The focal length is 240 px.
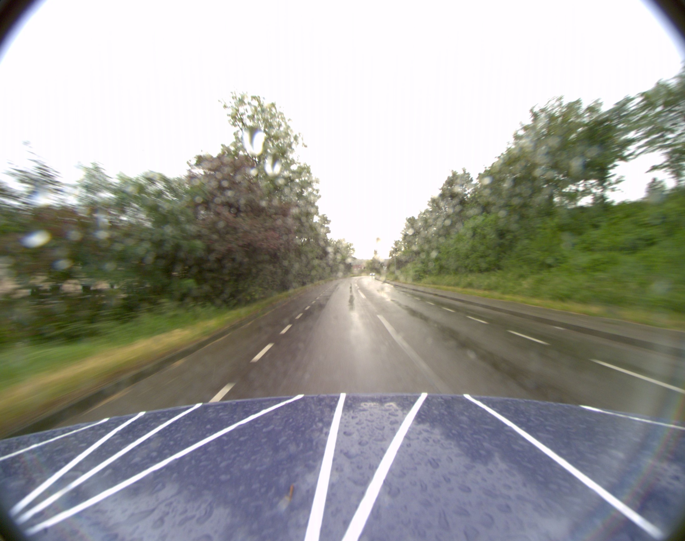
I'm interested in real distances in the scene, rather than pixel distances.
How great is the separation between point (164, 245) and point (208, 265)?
157 cm

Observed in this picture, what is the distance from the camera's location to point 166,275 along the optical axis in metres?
8.07

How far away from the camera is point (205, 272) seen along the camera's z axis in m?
8.85

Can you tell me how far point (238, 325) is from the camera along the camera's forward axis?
24.1ft

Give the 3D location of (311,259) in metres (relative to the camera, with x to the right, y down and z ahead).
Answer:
(-3.69, -1.60, 27.09)

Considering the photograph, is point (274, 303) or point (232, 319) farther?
point (274, 303)

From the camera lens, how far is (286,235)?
10.2 metres

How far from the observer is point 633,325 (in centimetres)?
594

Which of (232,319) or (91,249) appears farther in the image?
(232,319)

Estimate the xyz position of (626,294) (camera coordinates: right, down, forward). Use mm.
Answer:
(8534, 658, 7258)

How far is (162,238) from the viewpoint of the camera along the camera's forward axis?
20.4 ft

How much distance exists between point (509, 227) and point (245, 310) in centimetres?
1634

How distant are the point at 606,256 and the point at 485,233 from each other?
937cm

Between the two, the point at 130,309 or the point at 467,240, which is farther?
the point at 467,240

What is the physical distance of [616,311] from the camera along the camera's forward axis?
7140 mm

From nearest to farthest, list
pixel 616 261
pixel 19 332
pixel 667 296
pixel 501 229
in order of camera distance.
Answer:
pixel 19 332 < pixel 667 296 < pixel 616 261 < pixel 501 229

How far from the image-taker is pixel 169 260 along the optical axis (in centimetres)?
796

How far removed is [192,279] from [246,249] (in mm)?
2680

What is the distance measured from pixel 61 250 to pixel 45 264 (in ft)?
4.68

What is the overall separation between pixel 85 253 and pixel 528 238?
1827 cm

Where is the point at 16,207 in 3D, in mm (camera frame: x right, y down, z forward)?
(-8363, -1670, 6152)

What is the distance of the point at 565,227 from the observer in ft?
40.5

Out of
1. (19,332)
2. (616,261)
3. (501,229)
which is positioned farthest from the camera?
(501,229)
